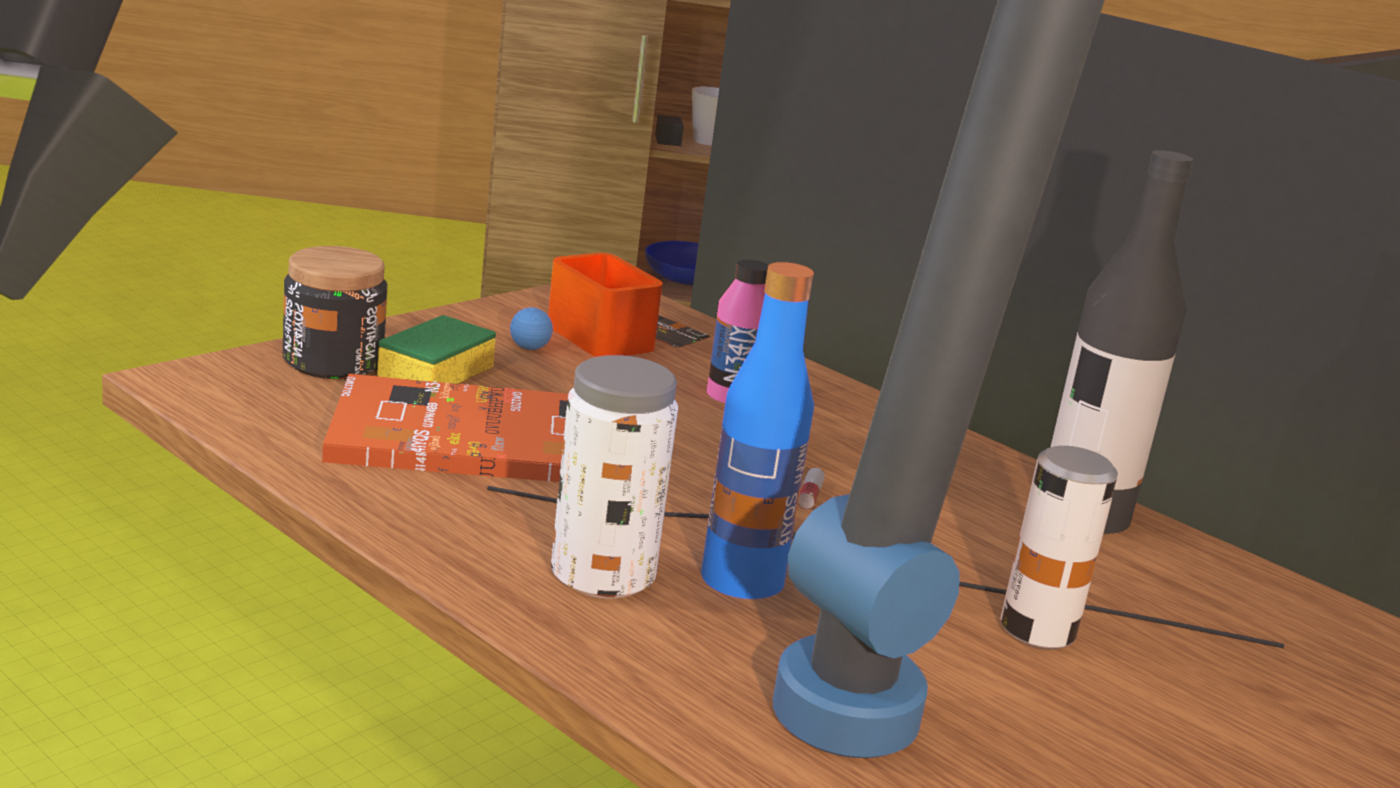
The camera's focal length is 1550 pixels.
### At what distance from the camera does point x=1149, y=314 appear in m?
1.17m

### What's the z-distance of the jar seen at x=334, y=311 from the camera in m?
1.30m

### Which is farther from the spot the photo was taken from, the bottle seen at x=736, y=325 or point x=594, y=593?
the bottle seen at x=736, y=325

### What depth does the camera see point x=577, y=330 at in m?
1.47m

